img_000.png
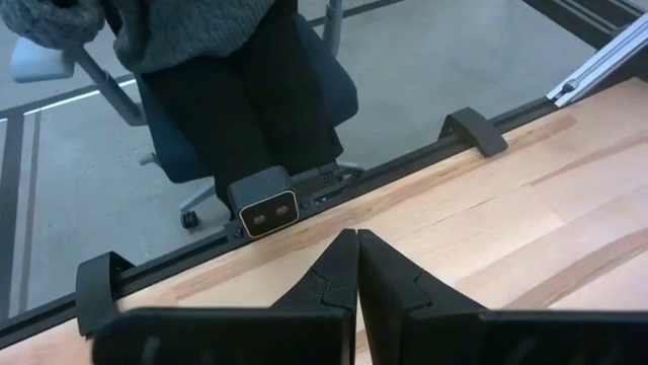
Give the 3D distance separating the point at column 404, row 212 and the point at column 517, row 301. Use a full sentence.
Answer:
Measured in 3D, the distance from the point at column 404, row 212 to the point at column 517, row 301 is 10.6 centimeters.
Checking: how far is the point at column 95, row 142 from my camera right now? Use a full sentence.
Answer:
The point at column 95, row 142 sits 147.4 centimeters from the camera.
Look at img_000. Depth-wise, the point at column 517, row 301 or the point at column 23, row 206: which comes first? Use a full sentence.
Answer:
Between the point at column 517, row 301 and the point at column 23, row 206, the lens is nearest to the point at column 517, row 301.
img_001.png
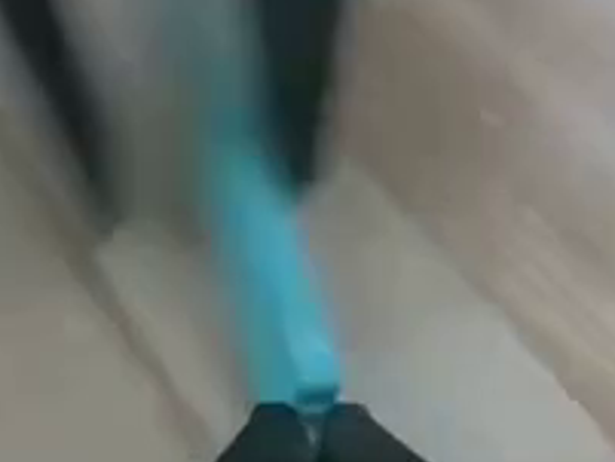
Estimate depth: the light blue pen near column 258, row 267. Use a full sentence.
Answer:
Relative to the camera, the light blue pen near column 258, row 267 sits at a depth of 12.6 centimeters.
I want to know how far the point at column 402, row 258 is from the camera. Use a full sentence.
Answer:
From the viewpoint of this photo, the point at column 402, row 258 is 14.1 centimeters away.
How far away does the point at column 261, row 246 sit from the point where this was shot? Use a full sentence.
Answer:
The point at column 261, row 246 lies at roughly 12.8 centimeters from the camera.
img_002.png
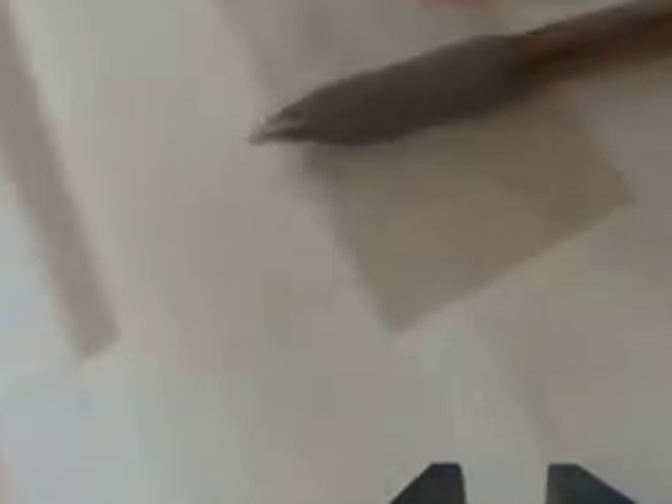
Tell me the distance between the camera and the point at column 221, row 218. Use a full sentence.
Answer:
The picture puts the point at column 221, row 218 at a depth of 16.7 centimeters.
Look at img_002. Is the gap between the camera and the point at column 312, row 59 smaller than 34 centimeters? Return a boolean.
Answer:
True
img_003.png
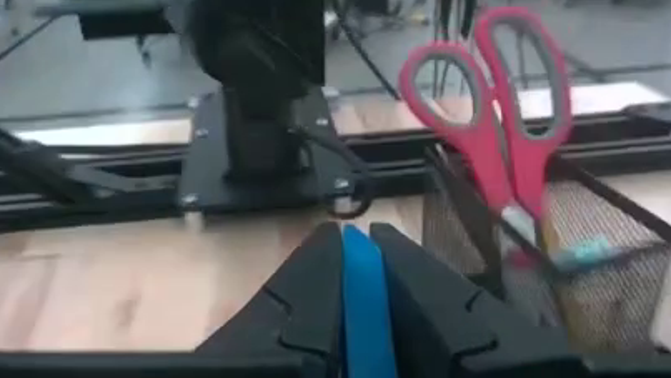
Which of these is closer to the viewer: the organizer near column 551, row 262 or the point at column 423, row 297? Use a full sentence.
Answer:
Checking the organizer near column 551, row 262 against the point at column 423, row 297, the one with less depth is the point at column 423, row 297.
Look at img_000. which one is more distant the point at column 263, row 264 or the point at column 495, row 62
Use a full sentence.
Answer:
Between the point at column 263, row 264 and the point at column 495, row 62, the object deeper in the scene is the point at column 495, row 62.
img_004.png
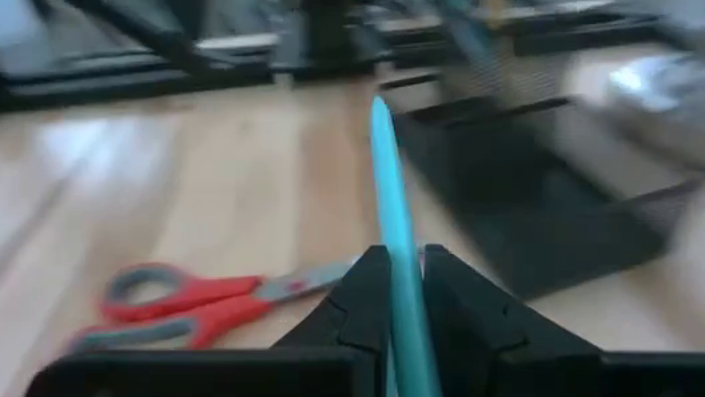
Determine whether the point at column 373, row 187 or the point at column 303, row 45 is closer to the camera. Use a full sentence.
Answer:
Depth-wise, of the point at column 373, row 187 and the point at column 303, row 45, the nearer is the point at column 373, row 187.
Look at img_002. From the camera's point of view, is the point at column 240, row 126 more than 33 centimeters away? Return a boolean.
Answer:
False
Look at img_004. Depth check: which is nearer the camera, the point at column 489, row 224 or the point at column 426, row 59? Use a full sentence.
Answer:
Checking the point at column 489, row 224 against the point at column 426, row 59, the one with less depth is the point at column 489, row 224.
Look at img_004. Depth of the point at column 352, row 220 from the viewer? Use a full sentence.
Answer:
The scene depth at the point at column 352, row 220 is 28.2 centimeters.
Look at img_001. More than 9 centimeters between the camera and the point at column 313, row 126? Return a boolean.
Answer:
True
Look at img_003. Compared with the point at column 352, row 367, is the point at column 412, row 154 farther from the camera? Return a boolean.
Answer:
True
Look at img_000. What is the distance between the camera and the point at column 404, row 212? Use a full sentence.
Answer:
Looking through the camera, the point at column 404, row 212 is about 28.3 centimeters away.
